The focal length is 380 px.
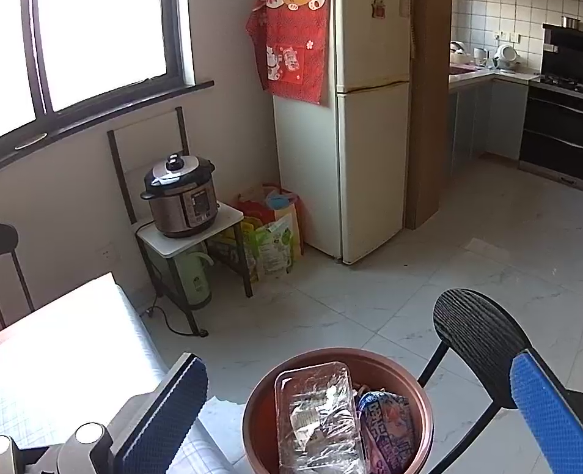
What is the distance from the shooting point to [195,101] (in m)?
1.637

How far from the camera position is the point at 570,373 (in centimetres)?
112.0

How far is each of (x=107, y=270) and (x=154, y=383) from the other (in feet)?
4.243

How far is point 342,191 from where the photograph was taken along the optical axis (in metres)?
1.658

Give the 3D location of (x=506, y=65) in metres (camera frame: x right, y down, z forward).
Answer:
(1.841, -1.558, 2.690)

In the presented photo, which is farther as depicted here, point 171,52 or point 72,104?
point 171,52

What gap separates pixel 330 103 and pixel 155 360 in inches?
49.08

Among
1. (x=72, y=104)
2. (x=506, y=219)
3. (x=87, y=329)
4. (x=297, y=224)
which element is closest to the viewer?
(x=87, y=329)

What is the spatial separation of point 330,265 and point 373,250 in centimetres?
24.4

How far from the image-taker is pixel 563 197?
2286 millimetres

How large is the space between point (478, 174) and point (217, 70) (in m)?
2.122

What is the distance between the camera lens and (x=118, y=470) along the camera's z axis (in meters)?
0.068

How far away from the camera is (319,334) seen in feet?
5.026

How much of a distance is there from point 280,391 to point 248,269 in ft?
3.921

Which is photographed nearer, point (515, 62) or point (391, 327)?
point (391, 327)

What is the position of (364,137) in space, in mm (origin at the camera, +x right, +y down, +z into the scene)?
(311, -435, 1588)

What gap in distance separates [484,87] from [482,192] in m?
0.928

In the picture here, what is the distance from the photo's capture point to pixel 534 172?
2655 mm

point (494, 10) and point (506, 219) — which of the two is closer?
point (506, 219)

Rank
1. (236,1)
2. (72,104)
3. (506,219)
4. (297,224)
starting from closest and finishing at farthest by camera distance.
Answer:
(72,104) < (236,1) < (297,224) < (506,219)

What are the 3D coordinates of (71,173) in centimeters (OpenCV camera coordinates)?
(-92.0, -25.9, 134.8)

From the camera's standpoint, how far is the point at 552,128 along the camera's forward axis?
7.769ft

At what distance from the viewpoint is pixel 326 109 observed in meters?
1.516
